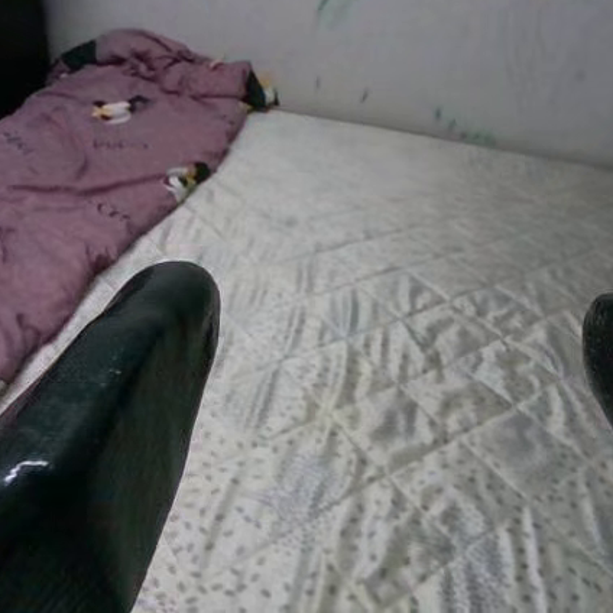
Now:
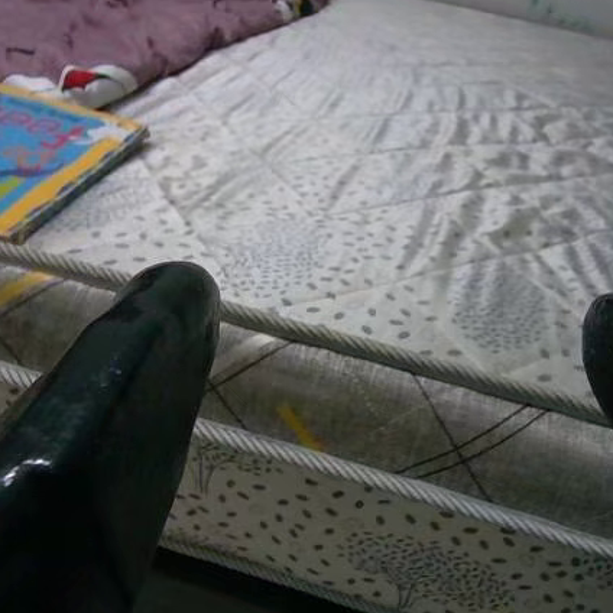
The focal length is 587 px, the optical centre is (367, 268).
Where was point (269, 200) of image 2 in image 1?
hidden
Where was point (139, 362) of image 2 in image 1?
on the gripper
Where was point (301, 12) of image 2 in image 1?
[197, 180]
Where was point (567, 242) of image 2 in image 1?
[444, 562]
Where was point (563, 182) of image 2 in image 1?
[447, 447]
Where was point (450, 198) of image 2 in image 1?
[330, 514]
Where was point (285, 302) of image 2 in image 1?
out of view
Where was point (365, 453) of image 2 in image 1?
out of view
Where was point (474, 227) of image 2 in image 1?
[352, 564]
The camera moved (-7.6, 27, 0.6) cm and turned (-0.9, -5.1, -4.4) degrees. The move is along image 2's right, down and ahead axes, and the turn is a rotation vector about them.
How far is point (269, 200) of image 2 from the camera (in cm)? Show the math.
Same point in image 1: hidden, so can't triangulate
Depth by eye ≈ 47.0 cm
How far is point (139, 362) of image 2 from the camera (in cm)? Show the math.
Same point in image 1: it moves with the camera, so can't triangulate
Depth by eye ≈ 6.7 cm
